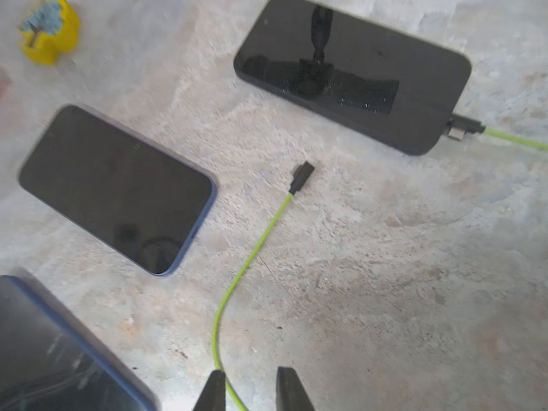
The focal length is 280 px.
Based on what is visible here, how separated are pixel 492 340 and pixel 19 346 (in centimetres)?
28.5

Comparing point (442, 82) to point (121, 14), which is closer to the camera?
point (442, 82)

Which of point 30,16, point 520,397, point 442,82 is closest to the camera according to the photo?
point 520,397

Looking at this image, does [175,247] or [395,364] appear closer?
[395,364]

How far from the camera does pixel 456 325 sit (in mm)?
158

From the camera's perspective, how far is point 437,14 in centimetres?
21.9

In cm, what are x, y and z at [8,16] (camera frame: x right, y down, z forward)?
(-26.9, -17.9, 27.1)

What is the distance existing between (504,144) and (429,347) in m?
0.12

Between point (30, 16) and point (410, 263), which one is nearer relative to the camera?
point (410, 263)

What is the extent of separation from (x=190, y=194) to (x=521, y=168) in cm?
20.3

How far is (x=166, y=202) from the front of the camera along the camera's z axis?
0.19 metres

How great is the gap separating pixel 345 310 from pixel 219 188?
0.357ft

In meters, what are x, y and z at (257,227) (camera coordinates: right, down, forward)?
(-0.012, 0.014, 0.184)

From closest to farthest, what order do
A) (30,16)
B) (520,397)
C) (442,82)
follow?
(520,397) → (442,82) → (30,16)

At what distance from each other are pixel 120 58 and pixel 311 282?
235 mm

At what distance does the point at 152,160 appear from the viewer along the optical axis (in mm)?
196

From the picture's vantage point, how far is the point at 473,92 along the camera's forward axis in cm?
19.8

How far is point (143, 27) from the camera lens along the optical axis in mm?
247

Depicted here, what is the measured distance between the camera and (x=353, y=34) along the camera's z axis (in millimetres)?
212

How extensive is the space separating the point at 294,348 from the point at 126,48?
26.2cm

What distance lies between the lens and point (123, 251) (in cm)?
17.9

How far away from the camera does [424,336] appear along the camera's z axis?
158 millimetres

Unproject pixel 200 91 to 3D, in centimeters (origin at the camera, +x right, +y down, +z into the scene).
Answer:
(-5.9, -8.2, 22.0)
